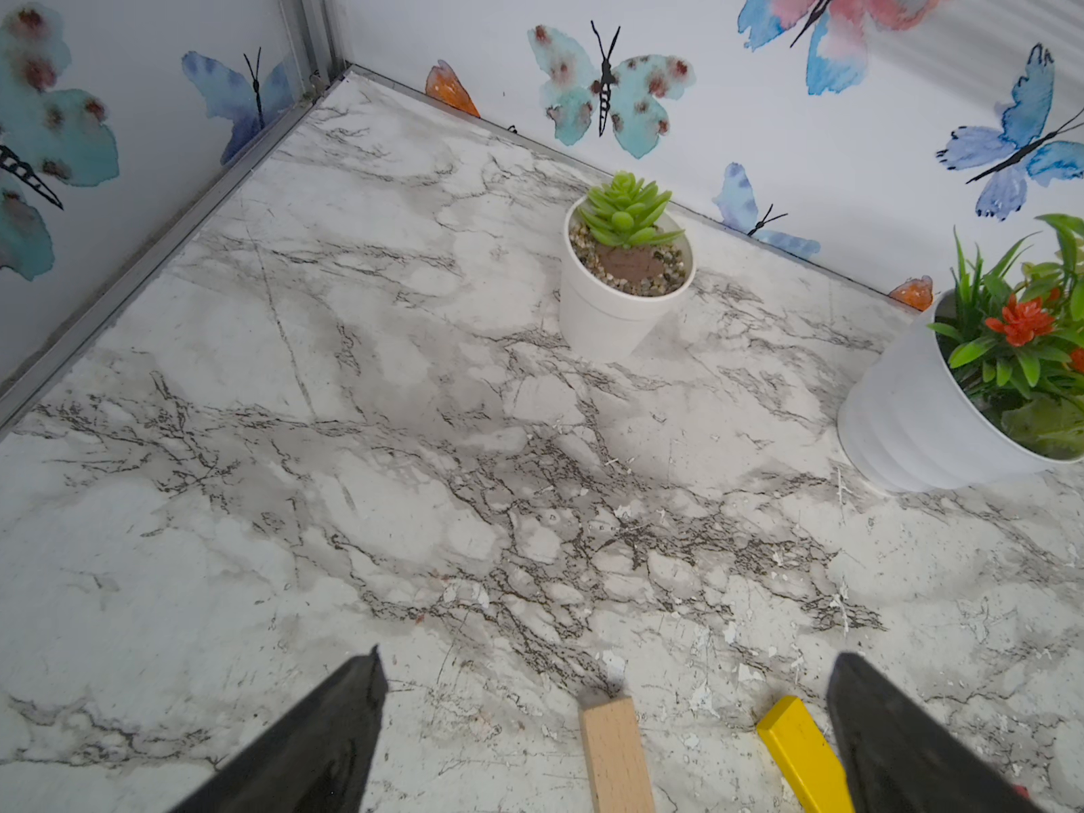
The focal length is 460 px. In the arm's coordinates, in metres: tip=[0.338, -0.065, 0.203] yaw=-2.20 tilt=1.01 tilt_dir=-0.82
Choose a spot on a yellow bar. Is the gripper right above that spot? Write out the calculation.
Yellow bar: at (804, 757)
Spot straight below the gripper: (499, 682)
Gap right in the picture ≈ 0.177 m
Gap up in the picture ≈ -0.037 m
Picture right, in the arm's axes = (cos(yaw), sin(yaw)) = (cos(-2.20), sin(-2.20)) = (-0.589, -0.808)
Picture up, in the arm's axes = (-sin(yaw), cos(yaw)) = (0.808, -0.589)
Move = gap right × picture right + gap up × picture up = 0.177 × (-0.589, -0.808) + (-0.037) × (0.808, -0.589) = (-0.134, -0.121) m
Target = tip + move = (0.338, -0.065) + (-0.134, -0.121) = (0.204, -0.186) m
Distance to move = √((-0.134)² + (-0.121)²) = 0.181 m
Lined up (within 0.02 m)? 0.181 ≥ 0.02, so no
